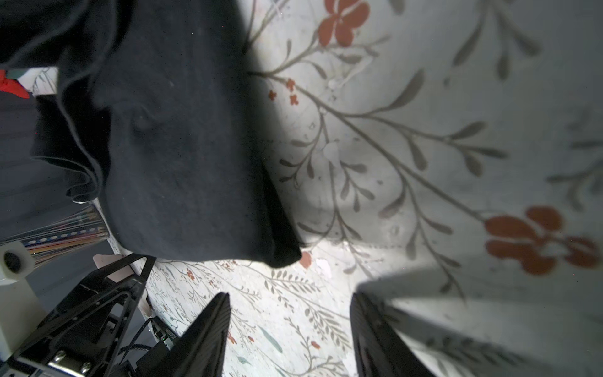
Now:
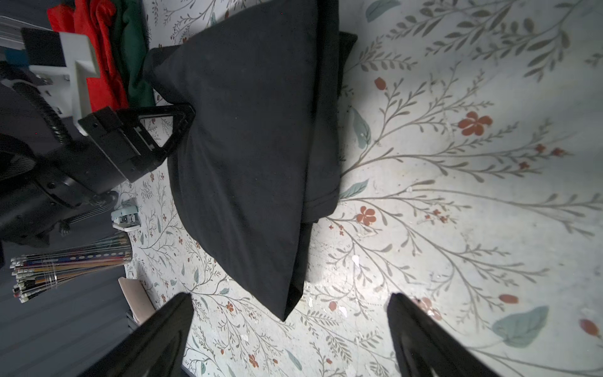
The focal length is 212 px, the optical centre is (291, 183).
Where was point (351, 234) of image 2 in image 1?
[314, 92]
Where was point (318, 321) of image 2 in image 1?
[289, 286]
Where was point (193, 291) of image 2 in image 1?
[158, 260]
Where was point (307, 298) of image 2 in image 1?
hidden
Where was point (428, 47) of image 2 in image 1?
out of view
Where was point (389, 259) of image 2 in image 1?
[416, 125]
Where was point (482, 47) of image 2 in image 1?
out of view
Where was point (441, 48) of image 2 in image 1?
out of view
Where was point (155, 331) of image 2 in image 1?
on the gripper
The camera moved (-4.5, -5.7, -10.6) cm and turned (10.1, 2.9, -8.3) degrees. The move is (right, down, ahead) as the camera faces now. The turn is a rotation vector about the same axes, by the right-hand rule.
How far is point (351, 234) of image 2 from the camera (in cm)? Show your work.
In image 1: (314, 92)
Lens distortion: small
With the camera's turn undone = (314, 92) rotated by (-10.1, -2.9, 8.3) degrees = (312, 137)
Shift in y = 137 - 234 = -97 px
Pixels from centre = 137 - 183 = -46 px
Depth = (focal length * move down - pixels from centre * move ahead) / shift = (212 * (-5.7) - (-46) * (-10.6)) / (-97) = (-1208.4 - 487.6) / (-97) = -1696 / (-97) = 17.5 cm
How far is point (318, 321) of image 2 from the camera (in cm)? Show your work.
In image 1: (289, 286)
Lens distortion: small, but non-square pixels can throw off triangulation
Depth ≈ 21.9 cm
